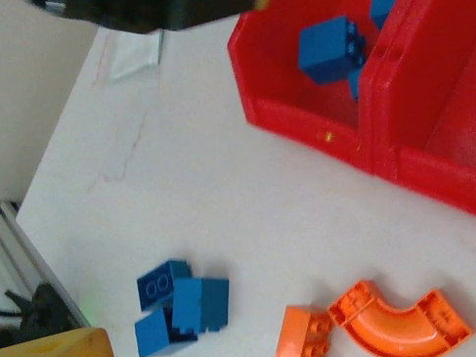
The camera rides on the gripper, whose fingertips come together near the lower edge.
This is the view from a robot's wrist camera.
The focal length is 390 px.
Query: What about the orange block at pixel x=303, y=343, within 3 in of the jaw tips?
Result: nope
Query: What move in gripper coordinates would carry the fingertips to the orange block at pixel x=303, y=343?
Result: 0.1 in right; 4.4 in down; 4.4 in forward
